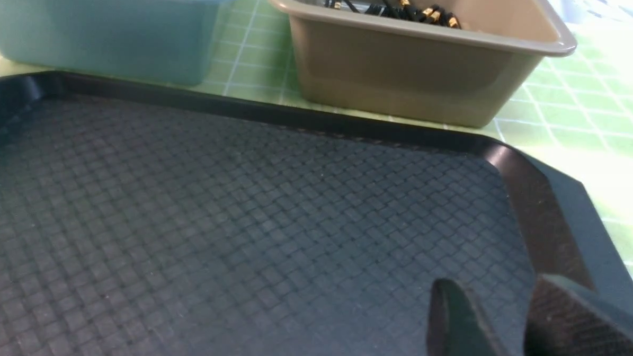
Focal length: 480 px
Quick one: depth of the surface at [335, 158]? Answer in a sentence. From where the picture was taken, the surface at [335, 158] is about 13.8in away.
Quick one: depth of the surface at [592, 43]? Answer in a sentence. From where the picture was taken, the surface at [592, 43] is about 23.1in away.
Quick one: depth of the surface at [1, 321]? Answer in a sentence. From where the picture was taken, the surface at [1, 321] is about 9.1in away.
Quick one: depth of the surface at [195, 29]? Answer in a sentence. From where the picture was taken, the surface at [195, 29] is about 14.3in away.
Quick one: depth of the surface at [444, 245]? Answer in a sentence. From where the picture was taken, the surface at [444, 245] is about 11.7in away.
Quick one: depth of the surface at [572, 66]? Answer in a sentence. From where the picture was taken, the surface at [572, 66] is about 20.9in away.
